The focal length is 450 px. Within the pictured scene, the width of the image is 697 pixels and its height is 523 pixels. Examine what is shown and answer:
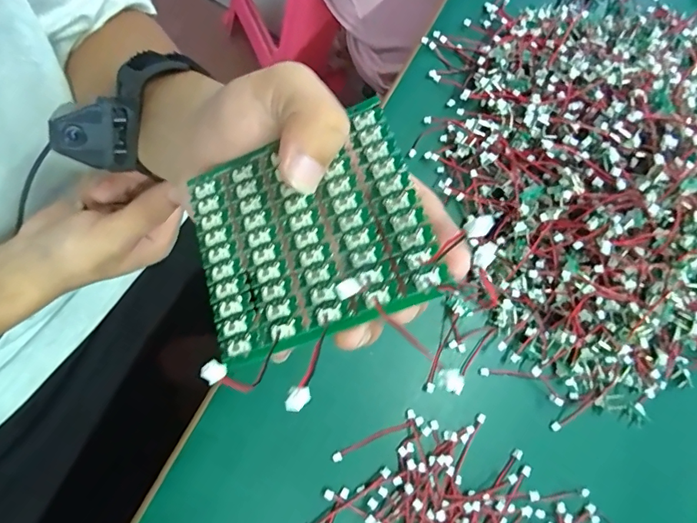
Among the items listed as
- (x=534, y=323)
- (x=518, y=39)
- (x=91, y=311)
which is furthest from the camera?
(x=91, y=311)

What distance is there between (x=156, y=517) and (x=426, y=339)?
0.615ft

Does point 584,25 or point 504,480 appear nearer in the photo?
point 504,480

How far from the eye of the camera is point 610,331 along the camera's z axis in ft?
0.981

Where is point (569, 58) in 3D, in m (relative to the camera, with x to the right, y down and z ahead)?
(0.157, -0.146, 0.327)

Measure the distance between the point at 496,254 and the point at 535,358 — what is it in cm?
7.0

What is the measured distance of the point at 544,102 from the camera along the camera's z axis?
0.316m

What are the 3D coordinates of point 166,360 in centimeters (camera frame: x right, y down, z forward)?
(-18.7, 10.0, 45.4)

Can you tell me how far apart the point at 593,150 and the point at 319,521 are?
277 mm

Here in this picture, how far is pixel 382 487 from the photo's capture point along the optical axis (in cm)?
26.8

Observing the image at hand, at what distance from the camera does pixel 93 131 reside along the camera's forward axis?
21.2cm

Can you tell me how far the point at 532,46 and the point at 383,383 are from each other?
270mm

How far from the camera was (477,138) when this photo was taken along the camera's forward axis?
320 mm

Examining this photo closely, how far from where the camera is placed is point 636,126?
28.3 cm

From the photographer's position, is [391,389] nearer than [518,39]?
Yes

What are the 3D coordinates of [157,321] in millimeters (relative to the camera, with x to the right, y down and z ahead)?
(-199, 61, 456)

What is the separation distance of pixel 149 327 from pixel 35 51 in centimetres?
28.1

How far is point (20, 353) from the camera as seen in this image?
0.361m

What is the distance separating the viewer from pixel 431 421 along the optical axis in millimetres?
282

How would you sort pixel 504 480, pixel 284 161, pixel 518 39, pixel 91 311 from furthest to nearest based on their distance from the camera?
1. pixel 91 311
2. pixel 518 39
3. pixel 504 480
4. pixel 284 161

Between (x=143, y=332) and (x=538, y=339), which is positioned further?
(x=143, y=332)

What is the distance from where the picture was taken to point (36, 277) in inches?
10.18

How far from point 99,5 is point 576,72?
0.327 m
